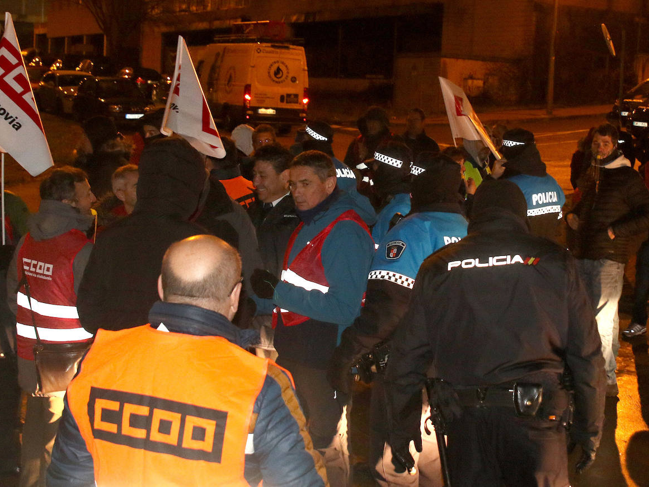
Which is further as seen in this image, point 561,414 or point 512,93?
point 512,93

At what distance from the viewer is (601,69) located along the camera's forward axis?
36.7 meters

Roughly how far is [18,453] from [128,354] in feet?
10.4

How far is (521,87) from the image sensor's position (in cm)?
3455

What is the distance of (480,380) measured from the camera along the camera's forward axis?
3.20m

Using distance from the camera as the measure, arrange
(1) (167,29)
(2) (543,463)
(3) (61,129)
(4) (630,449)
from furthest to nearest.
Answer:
1. (1) (167,29)
2. (3) (61,129)
3. (4) (630,449)
4. (2) (543,463)

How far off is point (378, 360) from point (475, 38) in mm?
32741

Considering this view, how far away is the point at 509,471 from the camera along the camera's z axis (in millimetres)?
3131

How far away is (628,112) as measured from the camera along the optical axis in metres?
23.4

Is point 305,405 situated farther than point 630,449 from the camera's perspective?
No

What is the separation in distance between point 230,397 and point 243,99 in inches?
839

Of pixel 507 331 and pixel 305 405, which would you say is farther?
pixel 305 405

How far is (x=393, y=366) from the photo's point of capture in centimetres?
344

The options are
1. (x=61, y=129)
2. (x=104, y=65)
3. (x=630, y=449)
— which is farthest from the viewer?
(x=104, y=65)

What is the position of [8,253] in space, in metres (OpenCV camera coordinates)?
(-1.79, 0.06, 4.57)

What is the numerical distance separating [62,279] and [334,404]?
153 cm

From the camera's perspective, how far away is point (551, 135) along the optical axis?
24.7 metres

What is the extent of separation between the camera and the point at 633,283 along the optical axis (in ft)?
32.0

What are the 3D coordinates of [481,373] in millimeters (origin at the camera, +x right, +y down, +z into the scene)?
(632, 521, 3188)

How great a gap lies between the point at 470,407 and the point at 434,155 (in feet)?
5.47

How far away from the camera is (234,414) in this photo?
6.91 ft

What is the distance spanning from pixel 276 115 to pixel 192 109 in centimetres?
1853

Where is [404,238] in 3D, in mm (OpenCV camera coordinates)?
(418, -28, 4134)
